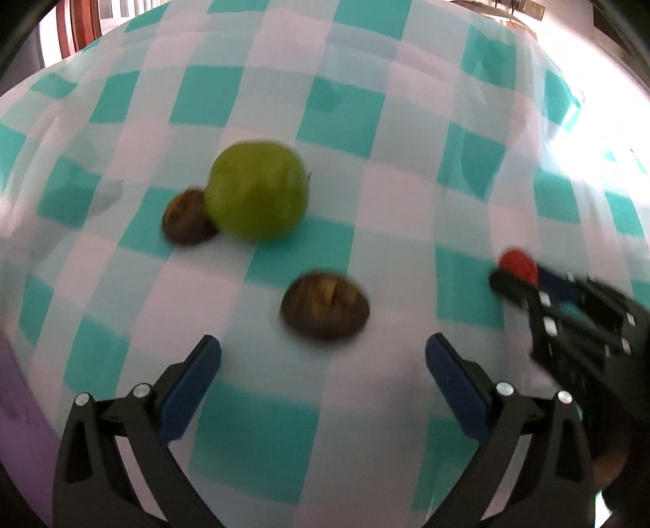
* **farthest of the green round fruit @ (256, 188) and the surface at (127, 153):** surface at (127, 153)
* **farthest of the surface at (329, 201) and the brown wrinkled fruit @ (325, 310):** surface at (329, 201)
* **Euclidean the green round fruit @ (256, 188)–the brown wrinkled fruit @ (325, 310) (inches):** 2.5
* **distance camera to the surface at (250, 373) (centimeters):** 10.8
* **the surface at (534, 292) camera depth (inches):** 4.5
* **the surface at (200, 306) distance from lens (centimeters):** 12.2
